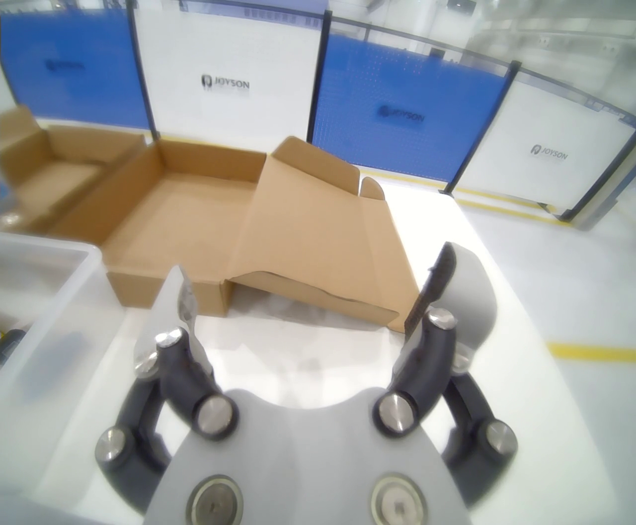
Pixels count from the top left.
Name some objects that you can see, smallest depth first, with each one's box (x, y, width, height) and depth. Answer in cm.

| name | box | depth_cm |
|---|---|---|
| open brown cardboard box | [49, 137, 369, 194] | 35.0 |
| white barrier panel | [136, 8, 184, 144] | 193.9 |
| blue barrier panel | [313, 35, 191, 147] | 199.1 |
| white barrier panel | [459, 73, 176, 139] | 215.6 |

